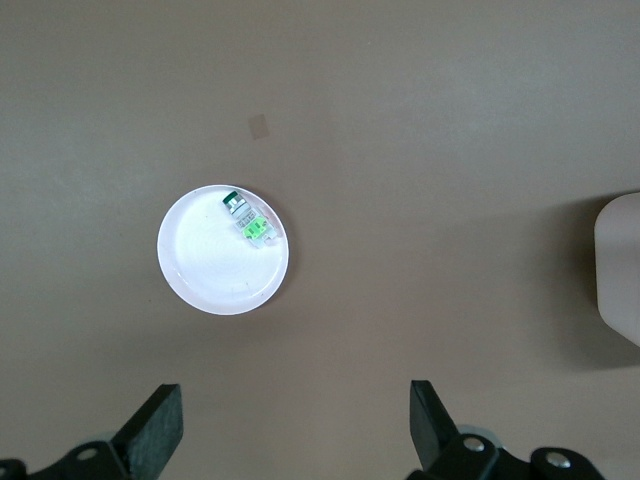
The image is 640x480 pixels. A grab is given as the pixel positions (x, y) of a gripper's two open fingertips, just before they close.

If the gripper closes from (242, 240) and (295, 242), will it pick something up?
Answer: Yes

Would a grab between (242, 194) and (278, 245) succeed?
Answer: No

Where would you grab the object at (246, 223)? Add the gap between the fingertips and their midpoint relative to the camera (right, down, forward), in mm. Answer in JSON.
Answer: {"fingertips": [[244, 249], [278, 199]], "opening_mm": 86, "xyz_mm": [-86, -27, 540]}

